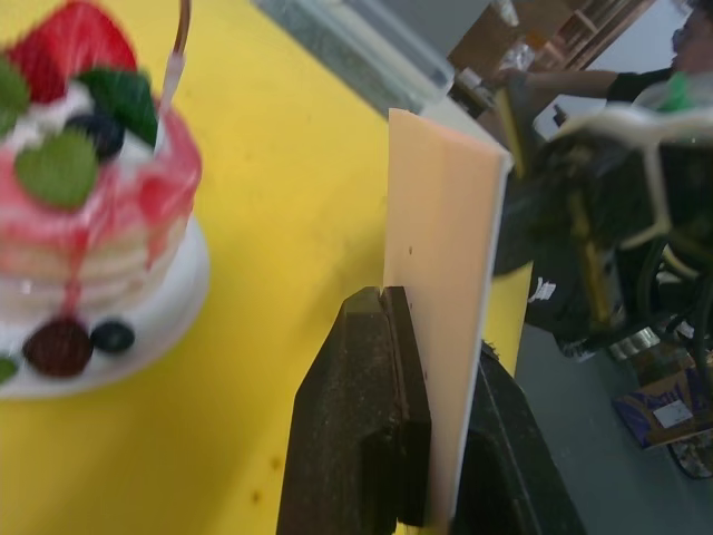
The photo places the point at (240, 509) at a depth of 16 centimeters.
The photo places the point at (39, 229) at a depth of 12 centimeters.
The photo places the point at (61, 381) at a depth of 14 centimeters.
